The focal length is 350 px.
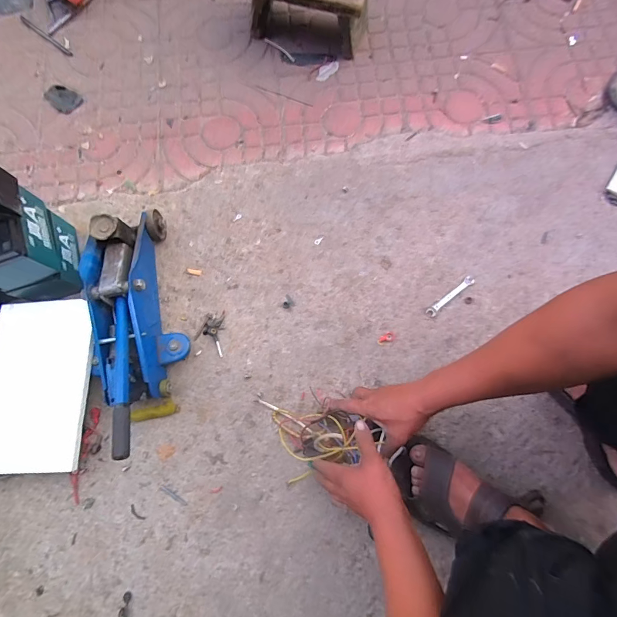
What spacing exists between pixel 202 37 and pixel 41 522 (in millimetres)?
1140

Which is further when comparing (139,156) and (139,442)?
(139,156)

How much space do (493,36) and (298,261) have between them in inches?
33.16

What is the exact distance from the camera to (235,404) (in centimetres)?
65.2

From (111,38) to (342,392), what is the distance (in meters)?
1.078

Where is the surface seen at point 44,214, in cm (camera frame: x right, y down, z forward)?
(-48.2, -17.1, 63.2)

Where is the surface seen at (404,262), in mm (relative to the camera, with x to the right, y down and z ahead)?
(200, -95, 717)

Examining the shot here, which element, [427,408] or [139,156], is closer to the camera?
[427,408]

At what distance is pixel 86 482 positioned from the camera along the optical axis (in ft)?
2.051

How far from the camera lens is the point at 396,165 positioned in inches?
30.62

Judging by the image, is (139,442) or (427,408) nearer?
(427,408)

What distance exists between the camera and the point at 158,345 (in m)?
0.635

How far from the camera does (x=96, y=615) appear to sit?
0.551 m

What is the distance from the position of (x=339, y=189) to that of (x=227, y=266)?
0.295 m

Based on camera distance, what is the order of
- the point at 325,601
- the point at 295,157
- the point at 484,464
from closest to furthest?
the point at 325,601 → the point at 484,464 → the point at 295,157

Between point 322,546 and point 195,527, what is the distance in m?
0.219

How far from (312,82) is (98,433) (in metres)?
0.929

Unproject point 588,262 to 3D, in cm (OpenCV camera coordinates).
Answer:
(58.0, -9.5, 71.7)

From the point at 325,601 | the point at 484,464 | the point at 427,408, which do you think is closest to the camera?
the point at 427,408

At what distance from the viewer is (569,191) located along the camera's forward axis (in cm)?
76.3

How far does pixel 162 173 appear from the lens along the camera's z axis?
2.677 feet

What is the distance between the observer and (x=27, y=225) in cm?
57.9

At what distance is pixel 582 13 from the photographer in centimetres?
97.0
